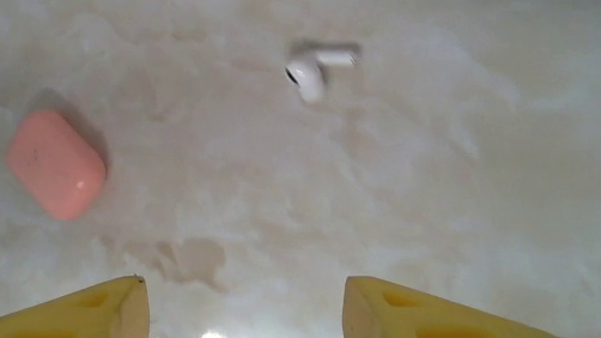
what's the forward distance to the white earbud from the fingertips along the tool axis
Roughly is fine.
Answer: around 5 in
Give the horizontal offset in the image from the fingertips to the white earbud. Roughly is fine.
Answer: right by 1 in
